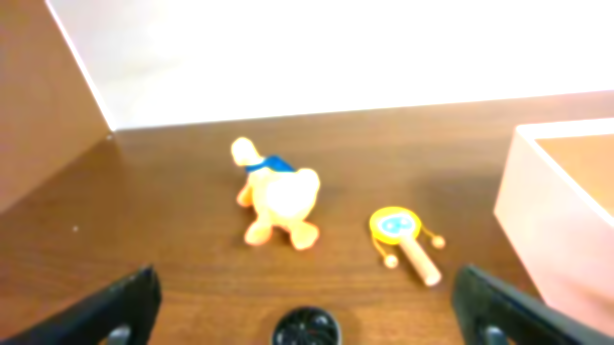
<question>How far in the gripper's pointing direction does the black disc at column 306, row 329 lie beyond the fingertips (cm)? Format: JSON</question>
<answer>{"value_cm": 8.7}</answer>
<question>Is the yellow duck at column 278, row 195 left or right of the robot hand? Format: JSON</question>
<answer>{"value": "left"}</answer>
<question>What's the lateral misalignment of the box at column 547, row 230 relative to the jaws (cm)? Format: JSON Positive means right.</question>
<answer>{"right_cm": 18.6}</answer>
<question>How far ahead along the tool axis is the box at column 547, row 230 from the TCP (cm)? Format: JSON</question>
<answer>{"value_cm": 12.6}</answer>
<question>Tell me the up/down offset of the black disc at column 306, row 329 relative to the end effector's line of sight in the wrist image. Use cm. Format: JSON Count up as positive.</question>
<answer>{"up_cm": -13.6}</answer>
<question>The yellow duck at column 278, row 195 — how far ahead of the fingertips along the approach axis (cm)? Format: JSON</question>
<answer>{"value_cm": 21.8}</answer>
